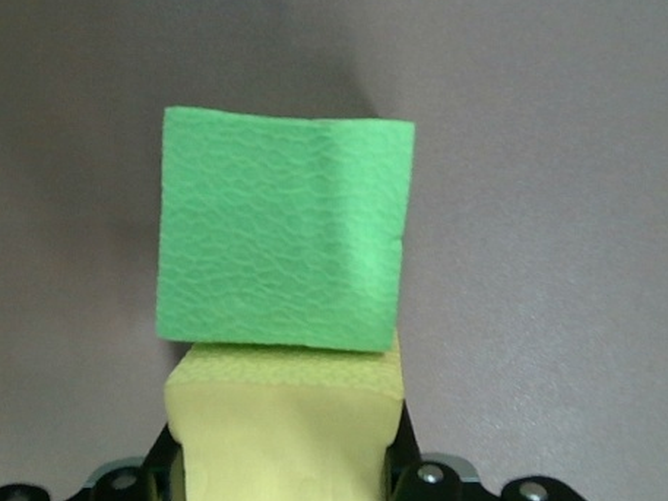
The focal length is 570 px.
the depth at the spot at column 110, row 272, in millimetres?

206 millimetres

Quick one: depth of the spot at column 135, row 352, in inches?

8.3 inches

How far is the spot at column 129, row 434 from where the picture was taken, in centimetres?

21.8 centimetres

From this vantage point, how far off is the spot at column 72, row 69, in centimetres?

19.3 centimetres

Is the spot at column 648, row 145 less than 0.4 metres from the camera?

yes

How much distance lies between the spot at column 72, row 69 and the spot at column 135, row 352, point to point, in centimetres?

10.4 centimetres

